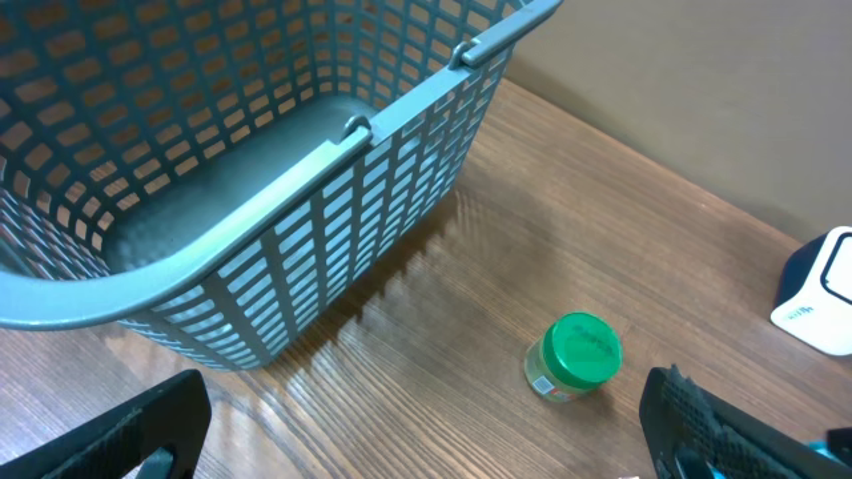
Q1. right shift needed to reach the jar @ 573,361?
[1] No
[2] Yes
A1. [2]

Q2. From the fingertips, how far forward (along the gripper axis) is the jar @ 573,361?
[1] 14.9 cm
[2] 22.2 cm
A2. [2]

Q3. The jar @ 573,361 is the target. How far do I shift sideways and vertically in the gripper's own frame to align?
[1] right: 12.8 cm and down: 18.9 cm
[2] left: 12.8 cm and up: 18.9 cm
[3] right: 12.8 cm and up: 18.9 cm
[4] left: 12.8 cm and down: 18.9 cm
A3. [1]

